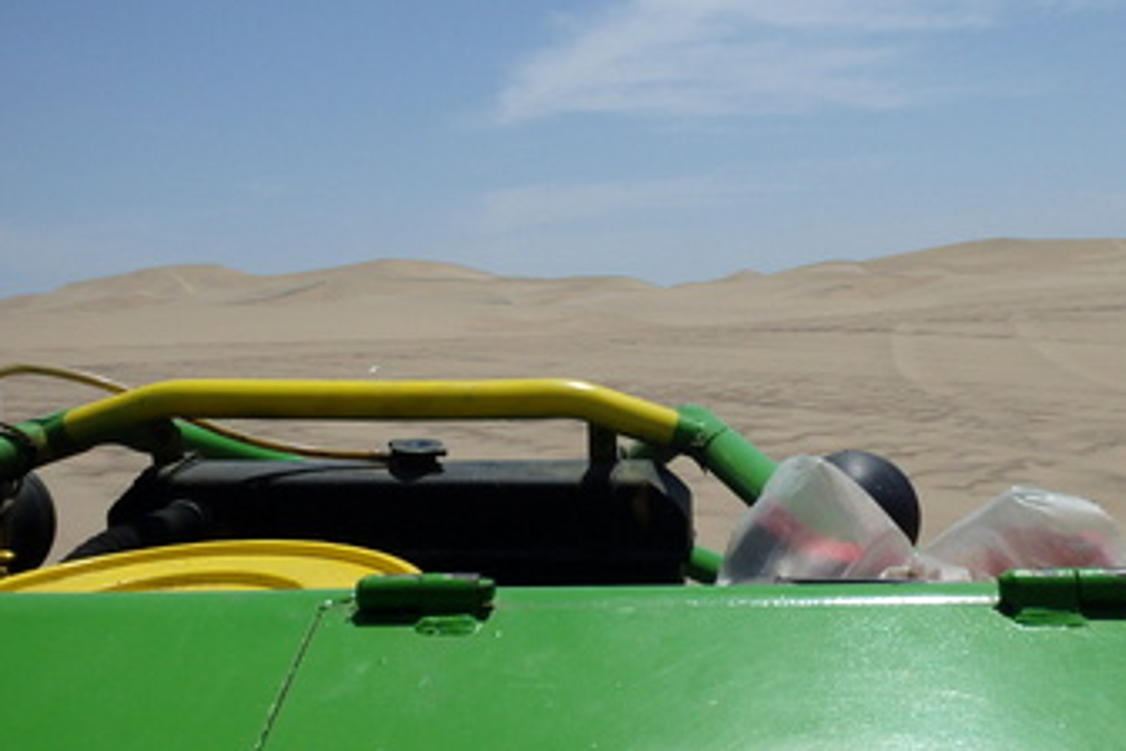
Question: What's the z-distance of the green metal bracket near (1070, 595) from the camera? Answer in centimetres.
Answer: 178.9 cm

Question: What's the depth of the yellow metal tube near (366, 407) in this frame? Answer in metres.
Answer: 2.572 m

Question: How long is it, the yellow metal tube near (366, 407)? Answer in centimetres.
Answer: 67.5 cm

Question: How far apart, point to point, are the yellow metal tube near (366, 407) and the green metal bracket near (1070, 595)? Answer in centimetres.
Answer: 103.0 cm

